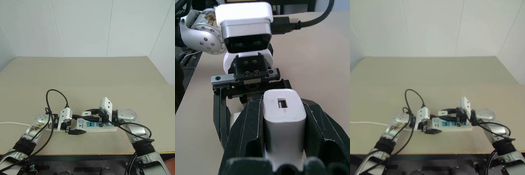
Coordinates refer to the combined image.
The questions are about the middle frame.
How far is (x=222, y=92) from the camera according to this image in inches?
6.04

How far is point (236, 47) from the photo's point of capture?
0.431 ft

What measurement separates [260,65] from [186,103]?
144 millimetres

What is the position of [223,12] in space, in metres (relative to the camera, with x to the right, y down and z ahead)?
(-0.029, -0.055, 0.106)

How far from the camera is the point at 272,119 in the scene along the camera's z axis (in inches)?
2.77

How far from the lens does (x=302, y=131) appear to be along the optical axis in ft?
0.239

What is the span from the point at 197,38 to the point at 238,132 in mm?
207

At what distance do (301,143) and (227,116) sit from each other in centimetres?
8.6

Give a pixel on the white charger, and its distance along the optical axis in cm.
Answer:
[284, 116], 7.1 cm

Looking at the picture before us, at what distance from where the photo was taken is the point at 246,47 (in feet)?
0.444

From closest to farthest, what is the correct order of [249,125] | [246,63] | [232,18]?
[249,125] → [232,18] → [246,63]

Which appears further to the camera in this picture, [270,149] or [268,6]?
[268,6]

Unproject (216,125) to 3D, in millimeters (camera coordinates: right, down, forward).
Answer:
(-41, 34, 132)

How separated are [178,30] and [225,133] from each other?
0.186 meters

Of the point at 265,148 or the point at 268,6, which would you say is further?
the point at 268,6

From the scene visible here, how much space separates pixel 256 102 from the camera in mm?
81

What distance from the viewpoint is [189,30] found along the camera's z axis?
0.220m

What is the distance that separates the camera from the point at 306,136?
73mm
